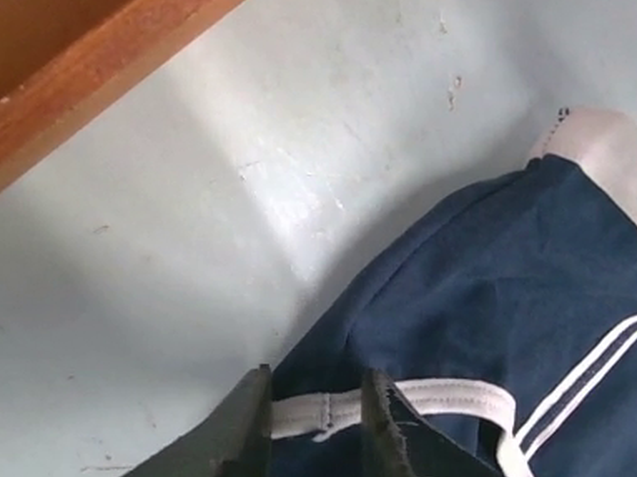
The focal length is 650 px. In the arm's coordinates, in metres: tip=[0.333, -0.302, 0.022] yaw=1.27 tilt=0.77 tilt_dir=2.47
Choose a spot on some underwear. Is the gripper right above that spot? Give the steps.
Underwear: pixel (566, 304)
Where the gripper would land: (309, 383)
Error right in the image ~ 0.072 m
Error up in the image ~ 0.014 m
Image right, in the arm's axes = (cos(yaw), sin(yaw)) = (cos(1.27), sin(1.27)) = (0.296, 0.955)
Image up, in the arm's axes = (-sin(yaw), cos(yaw)) = (-0.955, 0.296)
Move = error right * image right + error up * image up = 0.072 * (0.296, 0.955) + 0.014 * (-0.955, 0.296) = (0.008, 0.073) m
New position = tip + move = (0.333, -0.302) + (0.008, 0.073) = (0.341, -0.229) m
Distance to move = sqrt(0.008**2 + 0.073**2) = 0.073 m
Lined up (within 0.02 m)? 0.073 >= 0.02, so no
